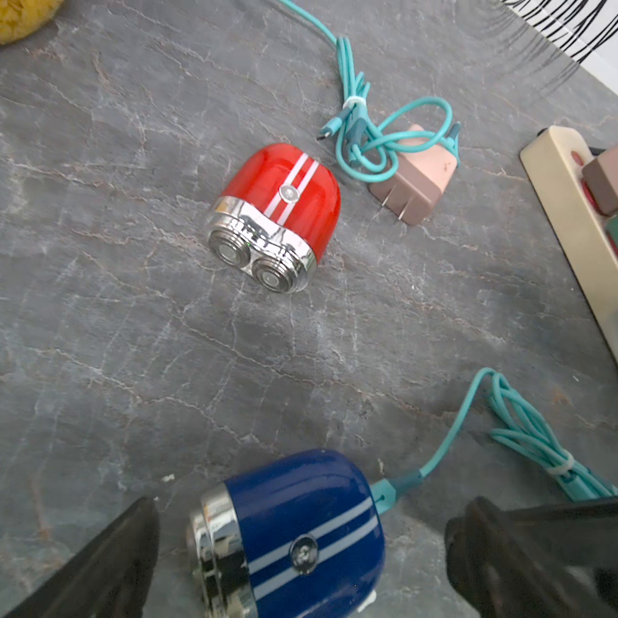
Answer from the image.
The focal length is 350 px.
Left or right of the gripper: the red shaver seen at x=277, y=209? Left.
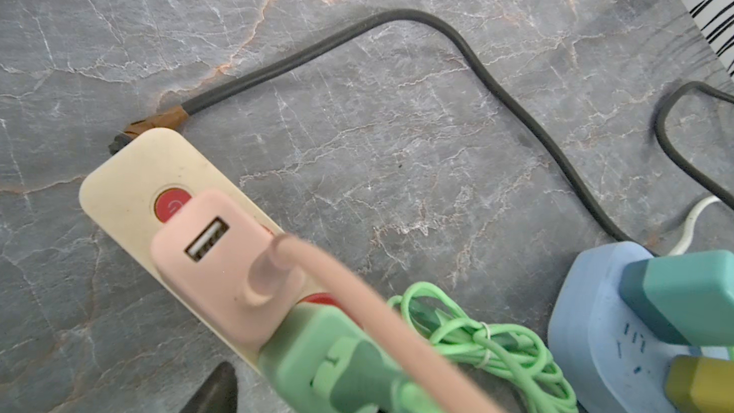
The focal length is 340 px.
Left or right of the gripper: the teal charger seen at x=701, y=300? Right.
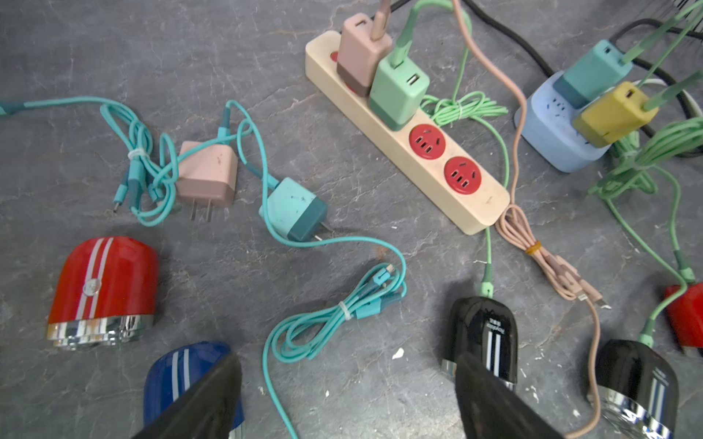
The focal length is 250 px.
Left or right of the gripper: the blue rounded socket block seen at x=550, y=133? Right.
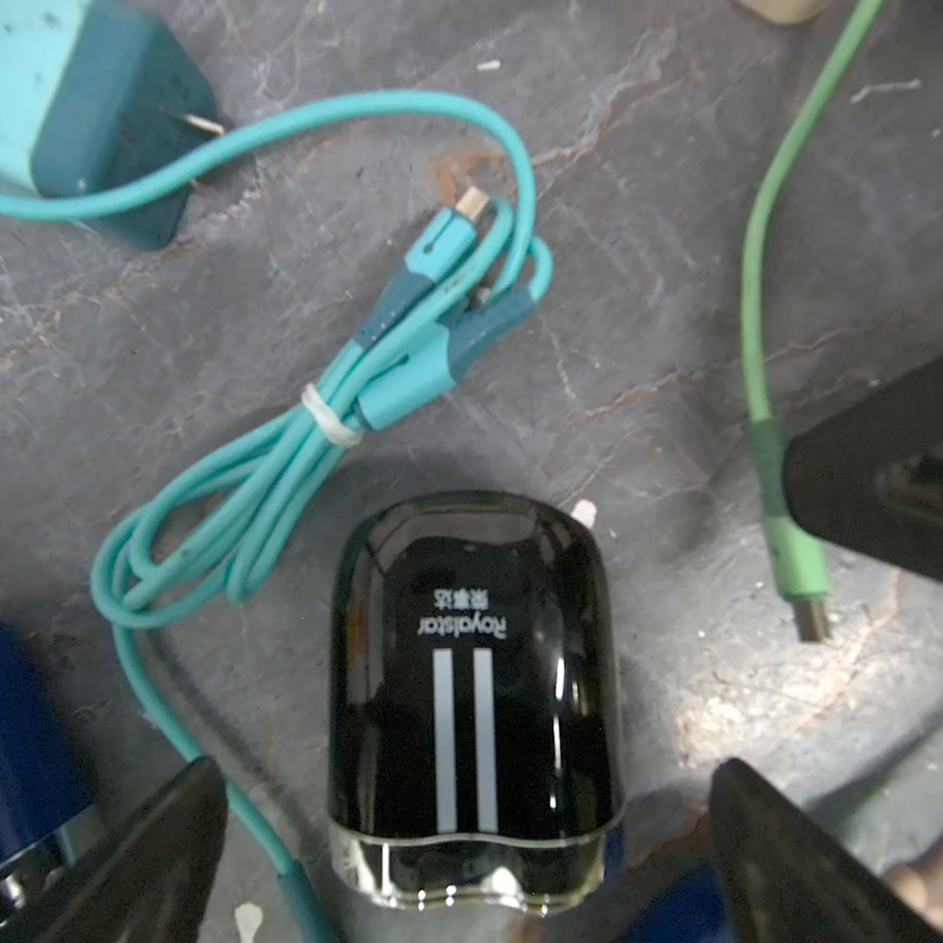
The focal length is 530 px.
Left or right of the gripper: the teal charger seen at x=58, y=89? Left.
